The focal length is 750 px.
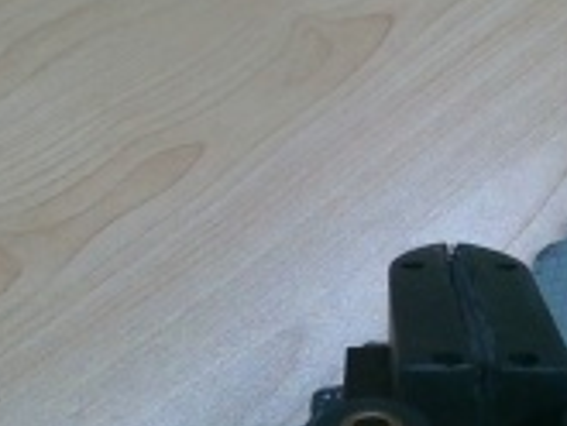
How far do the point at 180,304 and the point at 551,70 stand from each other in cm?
11.8

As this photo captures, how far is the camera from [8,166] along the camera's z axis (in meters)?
0.200

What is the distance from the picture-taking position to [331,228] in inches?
7.17

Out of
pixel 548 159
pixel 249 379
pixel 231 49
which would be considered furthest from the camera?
pixel 231 49

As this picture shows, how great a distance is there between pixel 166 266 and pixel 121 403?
3.4 cm

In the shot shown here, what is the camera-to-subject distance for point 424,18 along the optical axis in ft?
0.709

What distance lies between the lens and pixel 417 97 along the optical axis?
7.92 inches

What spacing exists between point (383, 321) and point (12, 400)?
0.082m

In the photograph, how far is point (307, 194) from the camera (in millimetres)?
188

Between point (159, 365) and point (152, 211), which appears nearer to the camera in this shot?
point (159, 365)

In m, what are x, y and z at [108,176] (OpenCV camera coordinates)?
(-0.043, -0.009, 0.196)

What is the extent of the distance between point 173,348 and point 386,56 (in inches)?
3.92

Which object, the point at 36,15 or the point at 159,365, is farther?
the point at 36,15

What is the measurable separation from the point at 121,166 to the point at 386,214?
68 millimetres

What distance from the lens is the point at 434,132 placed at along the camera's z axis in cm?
19.4

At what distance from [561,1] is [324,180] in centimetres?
9.3

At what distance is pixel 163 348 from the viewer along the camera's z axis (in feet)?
0.557

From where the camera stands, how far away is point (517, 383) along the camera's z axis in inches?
3.11

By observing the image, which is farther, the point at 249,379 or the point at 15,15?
the point at 15,15

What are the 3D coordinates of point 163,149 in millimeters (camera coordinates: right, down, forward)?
(-30, -16, 199)

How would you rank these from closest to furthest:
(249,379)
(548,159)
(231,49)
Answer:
1. (249,379)
2. (548,159)
3. (231,49)

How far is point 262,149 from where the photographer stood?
19.6 cm

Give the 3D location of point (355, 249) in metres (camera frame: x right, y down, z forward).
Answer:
(0.018, 0.009, 0.178)
